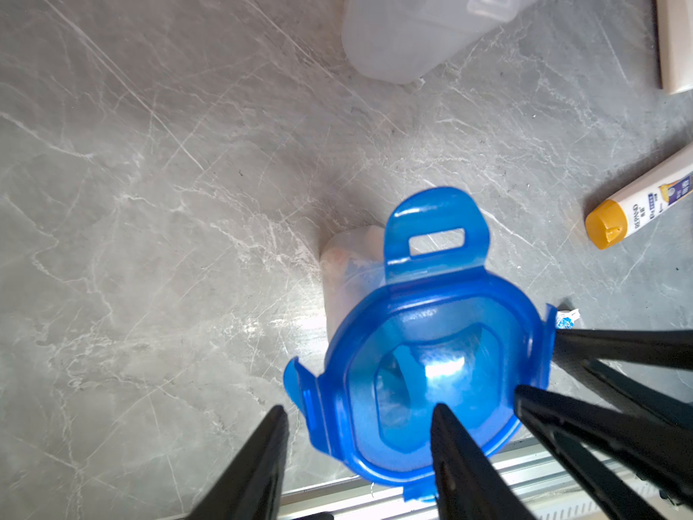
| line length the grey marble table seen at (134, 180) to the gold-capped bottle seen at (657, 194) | 41.1 cm. |
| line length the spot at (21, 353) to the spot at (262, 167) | 21.6 cm. |
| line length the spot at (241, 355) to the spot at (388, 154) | 19.4 cm. |
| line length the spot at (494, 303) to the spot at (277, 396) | 22.6 cm. |
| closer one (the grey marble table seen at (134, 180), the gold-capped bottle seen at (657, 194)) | The grey marble table. |
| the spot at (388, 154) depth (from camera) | 22.1 cm. |
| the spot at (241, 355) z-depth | 24.9 cm. |
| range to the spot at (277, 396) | 26.5 cm. |
